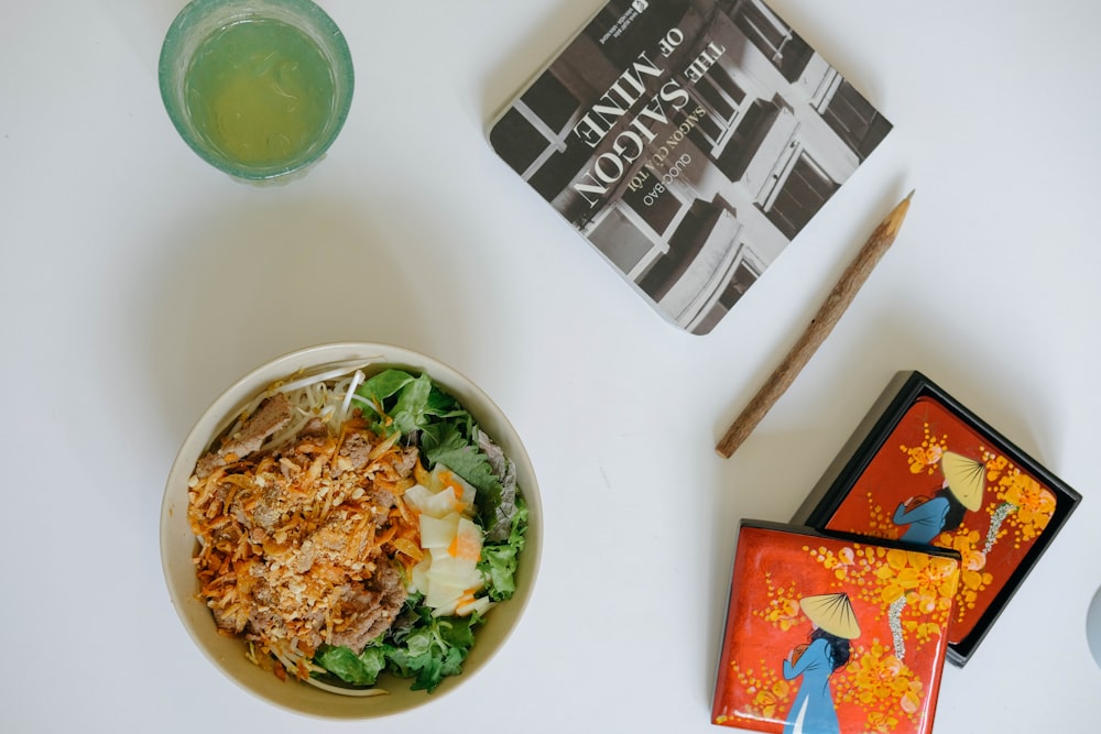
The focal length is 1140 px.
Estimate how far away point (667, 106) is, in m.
0.558
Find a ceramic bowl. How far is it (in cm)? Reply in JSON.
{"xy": [187, 544], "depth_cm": 50.2}
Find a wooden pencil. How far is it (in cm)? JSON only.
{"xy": [816, 328], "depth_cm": 56.7}
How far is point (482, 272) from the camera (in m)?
0.558
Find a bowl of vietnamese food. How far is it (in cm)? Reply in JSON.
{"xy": [349, 530], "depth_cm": 50.5}
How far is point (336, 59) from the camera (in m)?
0.516
